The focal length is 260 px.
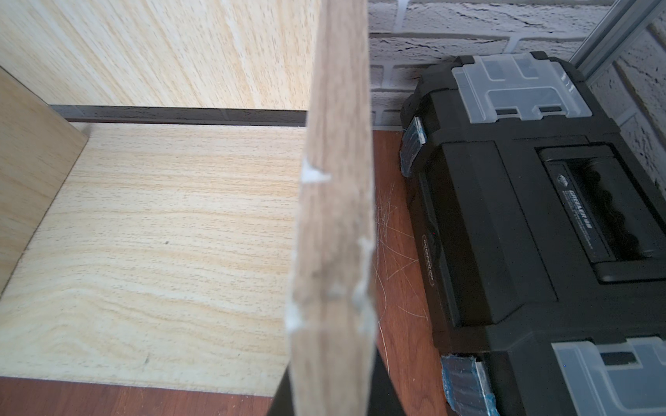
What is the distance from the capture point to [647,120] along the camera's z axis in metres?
0.30

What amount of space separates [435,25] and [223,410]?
52.6 cm

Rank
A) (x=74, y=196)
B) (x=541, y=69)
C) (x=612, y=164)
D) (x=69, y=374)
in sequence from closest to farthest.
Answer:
(x=69, y=374)
(x=74, y=196)
(x=612, y=164)
(x=541, y=69)

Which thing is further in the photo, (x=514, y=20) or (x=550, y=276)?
(x=514, y=20)

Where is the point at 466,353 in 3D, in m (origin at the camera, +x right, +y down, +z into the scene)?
(0.119, 0.120, 0.235)

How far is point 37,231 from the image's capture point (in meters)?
0.18

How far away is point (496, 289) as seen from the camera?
0.698ft

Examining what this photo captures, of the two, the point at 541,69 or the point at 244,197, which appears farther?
the point at 541,69

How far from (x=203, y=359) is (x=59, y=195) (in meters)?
0.14

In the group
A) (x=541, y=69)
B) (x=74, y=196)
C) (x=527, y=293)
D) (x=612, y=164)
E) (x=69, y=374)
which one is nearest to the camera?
(x=69, y=374)

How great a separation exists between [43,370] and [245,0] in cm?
20.9

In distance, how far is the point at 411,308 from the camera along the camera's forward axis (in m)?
0.37

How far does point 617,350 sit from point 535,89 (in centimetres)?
25.8

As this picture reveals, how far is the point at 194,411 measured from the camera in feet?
1.04

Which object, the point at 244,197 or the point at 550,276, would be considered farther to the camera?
the point at 550,276

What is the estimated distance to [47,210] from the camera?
177mm

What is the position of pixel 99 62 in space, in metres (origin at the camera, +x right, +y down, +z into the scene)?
(-0.121, -0.071, 0.136)

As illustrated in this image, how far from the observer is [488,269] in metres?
0.22

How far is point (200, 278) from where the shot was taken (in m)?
0.16

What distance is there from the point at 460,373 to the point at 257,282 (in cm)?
20.8

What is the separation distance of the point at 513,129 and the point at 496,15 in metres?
0.17

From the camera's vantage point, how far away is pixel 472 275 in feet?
0.77

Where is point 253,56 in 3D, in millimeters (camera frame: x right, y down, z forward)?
(-39, -71, 130)
